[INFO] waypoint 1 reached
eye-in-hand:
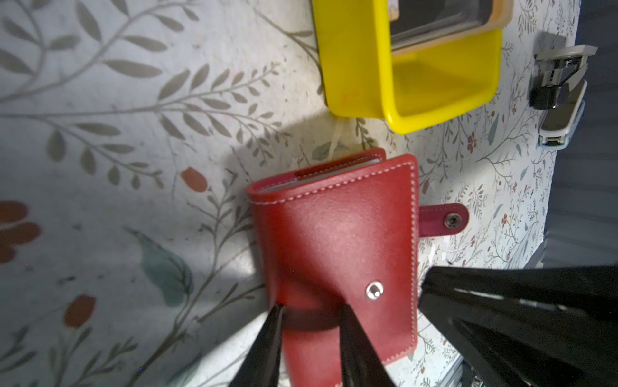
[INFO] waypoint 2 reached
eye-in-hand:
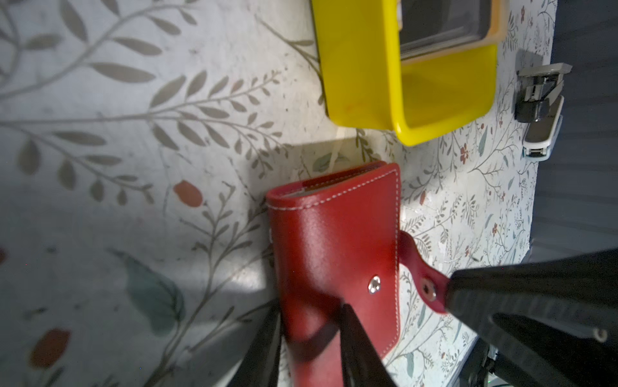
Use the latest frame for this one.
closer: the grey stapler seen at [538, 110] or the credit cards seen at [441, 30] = The credit cards.
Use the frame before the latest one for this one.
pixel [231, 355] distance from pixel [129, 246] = 2.4 inches.
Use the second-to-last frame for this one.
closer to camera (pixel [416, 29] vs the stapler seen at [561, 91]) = Pixel [416, 29].
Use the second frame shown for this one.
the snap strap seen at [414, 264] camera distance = 4.0 inches.
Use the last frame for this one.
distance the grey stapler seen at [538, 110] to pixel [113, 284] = 16.5 inches.
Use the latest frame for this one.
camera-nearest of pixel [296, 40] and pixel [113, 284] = Pixel [113, 284].
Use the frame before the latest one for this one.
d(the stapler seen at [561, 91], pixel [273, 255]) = 15.0 inches.
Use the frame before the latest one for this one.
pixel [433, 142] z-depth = 6.4 inches.
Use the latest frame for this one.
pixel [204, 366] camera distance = 3.2 inches.
